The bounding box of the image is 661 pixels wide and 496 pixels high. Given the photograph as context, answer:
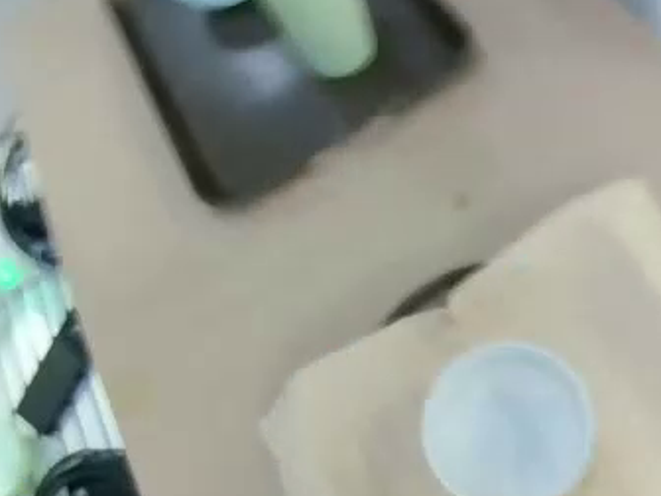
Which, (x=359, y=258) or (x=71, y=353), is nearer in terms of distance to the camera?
(x=359, y=258)

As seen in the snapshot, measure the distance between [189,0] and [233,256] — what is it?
276 millimetres

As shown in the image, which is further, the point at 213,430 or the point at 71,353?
the point at 71,353

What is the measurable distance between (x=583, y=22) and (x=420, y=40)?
152mm

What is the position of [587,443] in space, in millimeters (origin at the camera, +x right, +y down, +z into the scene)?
(169, 126, 436)

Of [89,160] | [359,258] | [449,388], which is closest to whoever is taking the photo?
[449,388]

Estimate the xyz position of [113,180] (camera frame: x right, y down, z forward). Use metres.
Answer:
(-0.220, -0.073, 0.703)

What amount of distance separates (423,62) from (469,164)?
112 mm

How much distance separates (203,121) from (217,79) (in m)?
0.048

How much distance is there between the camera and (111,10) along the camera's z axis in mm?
783

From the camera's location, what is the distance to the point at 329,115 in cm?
64.0

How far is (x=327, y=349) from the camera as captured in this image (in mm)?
566

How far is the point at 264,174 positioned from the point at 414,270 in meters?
0.166

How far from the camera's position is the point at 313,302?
585mm

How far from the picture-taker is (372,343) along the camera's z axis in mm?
529

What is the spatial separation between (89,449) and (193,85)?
0.410 m

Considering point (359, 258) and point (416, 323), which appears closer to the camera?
point (416, 323)

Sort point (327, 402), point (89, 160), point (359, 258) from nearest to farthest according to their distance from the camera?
point (327, 402) < point (359, 258) < point (89, 160)

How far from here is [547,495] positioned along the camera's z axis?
0.445 m

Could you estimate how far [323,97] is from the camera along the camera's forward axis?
64.9cm

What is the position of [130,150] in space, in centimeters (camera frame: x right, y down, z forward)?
(-20.3, -10.3, 71.0)

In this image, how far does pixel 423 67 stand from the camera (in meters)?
0.631

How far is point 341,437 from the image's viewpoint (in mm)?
514
